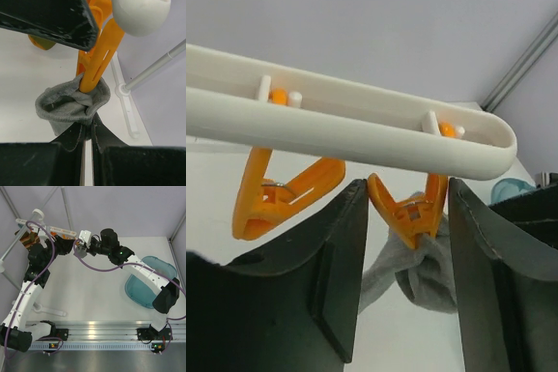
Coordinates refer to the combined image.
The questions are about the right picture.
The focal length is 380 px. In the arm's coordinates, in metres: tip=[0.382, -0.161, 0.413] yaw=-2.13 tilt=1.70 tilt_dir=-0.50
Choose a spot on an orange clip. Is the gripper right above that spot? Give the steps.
Orange clip: pixel (414, 212)
Going straight down, the gripper lands at: (406, 189)
Gap right in the picture ≈ 0.008 m
Gap up in the picture ≈ -0.005 m
Picture right, in the arm's axes = (cos(yaw), sin(yaw)) = (cos(-2.13), sin(-2.13)) = (-0.531, -0.848)
Picture up, in the arm's axes = (-sin(yaw), cos(yaw)) = (0.848, -0.531)
Move = gap right × picture right + gap up × picture up = 0.008 × (-0.531, -0.848) + (-0.005) × (0.848, -0.531) = (-0.008, -0.004) m
Goal = tip + move = (0.382, -0.161) + (-0.008, -0.004) = (0.374, -0.165) m
Length of the move = √((-0.008)² + (-0.004)²) = 0.009 m
Lined up (within 0.02 m)? 0.009 < 0.02, so yes
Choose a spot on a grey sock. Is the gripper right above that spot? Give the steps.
Grey sock: pixel (428, 280)
Going straight down, the gripper lands at: (406, 189)
Gap right in the picture ≈ 0.032 m
Gap up in the picture ≈ -0.010 m
Picture right, in the arm's axes = (cos(yaw), sin(yaw)) = (cos(-2.13), sin(-2.13)) = (-0.531, -0.848)
Picture up, in the arm's axes = (-sin(yaw), cos(yaw)) = (0.848, -0.531)
Move = gap right × picture right + gap up × picture up = 0.032 × (-0.531, -0.848) + (-0.010) × (0.848, -0.531) = (-0.025, -0.022) m
Goal = tip + move = (0.382, -0.161) + (-0.025, -0.022) = (0.357, -0.183) m
Length of the move = √((-0.025)² + (-0.022)²) = 0.033 m
Lined up (within 0.02 m)? 0.033 ≥ 0.02, so no
